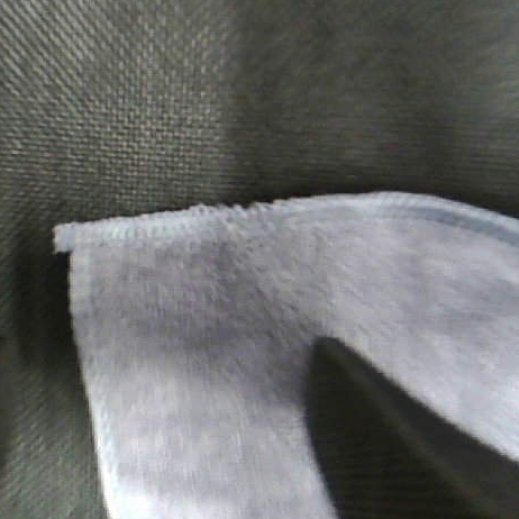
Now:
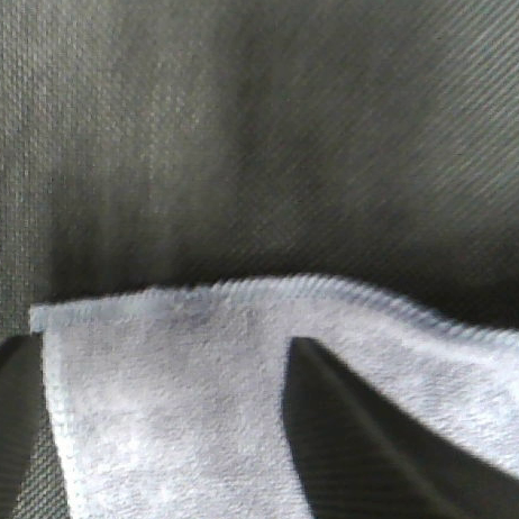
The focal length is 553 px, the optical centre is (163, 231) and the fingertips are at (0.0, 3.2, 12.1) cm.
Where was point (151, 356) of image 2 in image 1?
[199, 284]
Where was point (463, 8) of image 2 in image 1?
out of view
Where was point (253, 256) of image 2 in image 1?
[326, 167]
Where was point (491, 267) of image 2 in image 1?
out of view
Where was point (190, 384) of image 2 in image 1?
[242, 318]
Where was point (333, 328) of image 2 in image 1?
[421, 255]
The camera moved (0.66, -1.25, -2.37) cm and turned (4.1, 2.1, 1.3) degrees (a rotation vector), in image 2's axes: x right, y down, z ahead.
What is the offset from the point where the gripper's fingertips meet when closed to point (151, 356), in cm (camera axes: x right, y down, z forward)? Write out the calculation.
In image 1: (199, 284)
Lens distortion: small
Corrected for the turn = (199, 284) rotated by (-4.1, -2.1, -1.3) degrees = (181, 324)
Parallax in y = 324 - 356 = -32 px
Pixels from centre = 324 - 231 = 93 px
Depth = (focal length * move down - pixels from centre * move ahead) / parallax = (553 * (-1.25) - 93 * (-2.37)) / (-32) = (-691.25 - (-220.41)) / (-32) = -470.84 / (-32) = 14.7 cm
Right of the camera = (x - centre x) * depth / focal length = (151 - 163) * 14.7 / 553 = -0.3 cm
Down from the camera = (y - centre y) * depth / focal length = (356 - 231) * 14.7 / 553 = 3.3 cm
Offset = (right, down, depth) - fingertips = (-0.3, 3.3, 14.7) - (0.0, 3.2, 12.1) = (-0.3, 0.1, 2.6) cm
Would the fingertips close on that exact spot? no
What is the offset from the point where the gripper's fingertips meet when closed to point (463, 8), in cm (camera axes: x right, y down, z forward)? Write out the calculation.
In image 1: out of view, so can't triangulate
Depth ≈ 13.2 cm
Right of the camera = (x - centre x) * depth / focal length = (463 - 163) * 13.2 / 553 = 7.2 cm
Down from the camera = (y - centre y) * depth / focal length = (8 - 231) * 13.2 / 553 = -5.3 cm
Offset = (right, down, depth) - fingertips = (7.2, -5.3, 13.2) - (0.0, 3.2, 12.1) = (7.2, -8.5, 1.1) cm
Would the fingertips close on that exact spot? no
